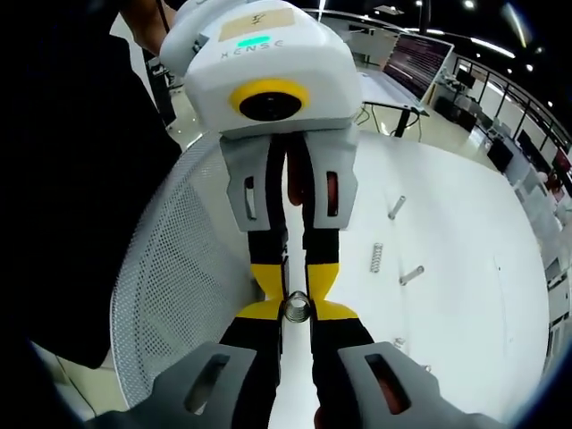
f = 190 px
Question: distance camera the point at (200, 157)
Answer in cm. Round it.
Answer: roughly 22 centimeters

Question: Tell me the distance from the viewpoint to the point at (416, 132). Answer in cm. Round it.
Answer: roughly 218 centimeters

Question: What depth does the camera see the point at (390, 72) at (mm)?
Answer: roughly 483 millimeters

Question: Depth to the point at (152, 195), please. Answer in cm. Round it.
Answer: roughly 17 centimeters

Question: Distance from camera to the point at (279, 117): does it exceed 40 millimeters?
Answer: yes

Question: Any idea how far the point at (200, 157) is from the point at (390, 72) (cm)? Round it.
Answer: roughly 72 centimeters

